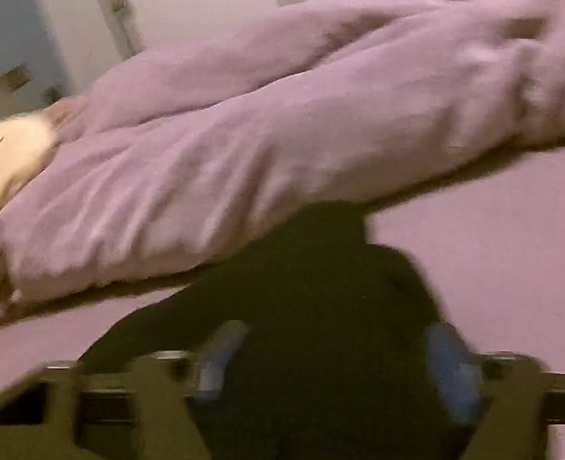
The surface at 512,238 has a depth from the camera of 36 centimeters.
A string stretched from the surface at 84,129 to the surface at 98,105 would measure 6 centimeters.
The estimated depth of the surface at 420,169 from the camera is 46 centimeters.
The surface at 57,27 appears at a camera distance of 217 centimeters.
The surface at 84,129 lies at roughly 81 centimeters from the camera.
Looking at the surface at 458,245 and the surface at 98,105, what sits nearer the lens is the surface at 458,245.
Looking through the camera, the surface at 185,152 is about 52 centimeters away.
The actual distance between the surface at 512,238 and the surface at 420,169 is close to 13 centimeters.
